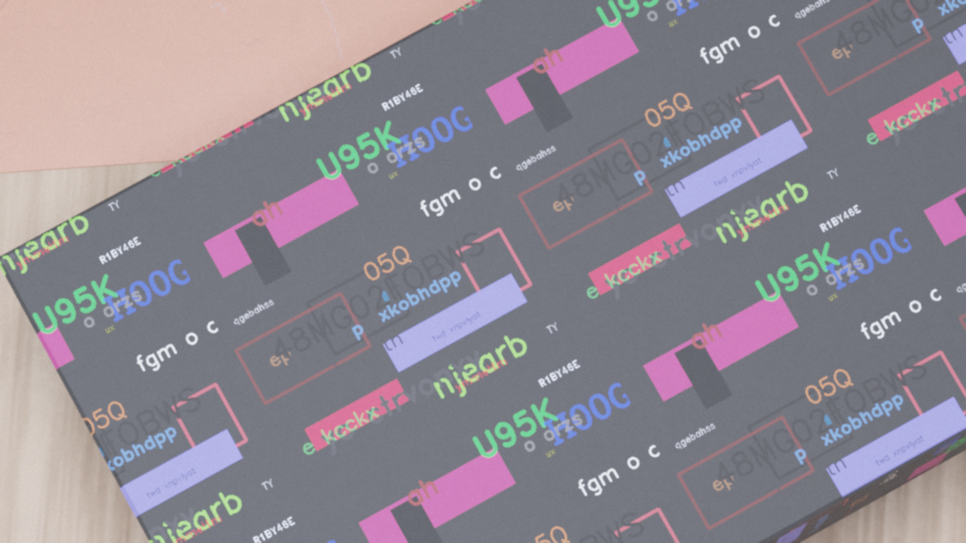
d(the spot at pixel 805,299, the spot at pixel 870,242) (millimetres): 17
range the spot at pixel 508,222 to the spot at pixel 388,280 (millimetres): 25
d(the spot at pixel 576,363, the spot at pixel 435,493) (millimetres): 36
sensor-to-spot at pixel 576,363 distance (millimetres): 716
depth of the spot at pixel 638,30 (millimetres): 728
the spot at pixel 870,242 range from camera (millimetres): 720
